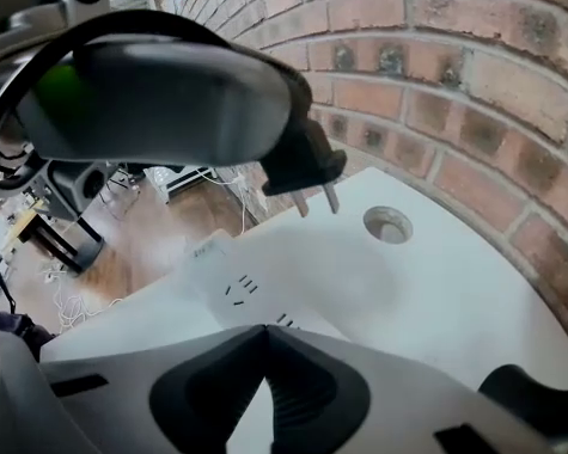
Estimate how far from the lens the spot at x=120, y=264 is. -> 110.6 cm.
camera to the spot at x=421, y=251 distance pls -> 16.4 cm.
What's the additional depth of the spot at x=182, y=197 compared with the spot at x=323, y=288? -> 145.7 cm.
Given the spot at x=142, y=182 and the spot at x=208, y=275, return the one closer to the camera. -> The spot at x=208, y=275.
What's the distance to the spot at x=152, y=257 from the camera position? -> 113.7 cm.
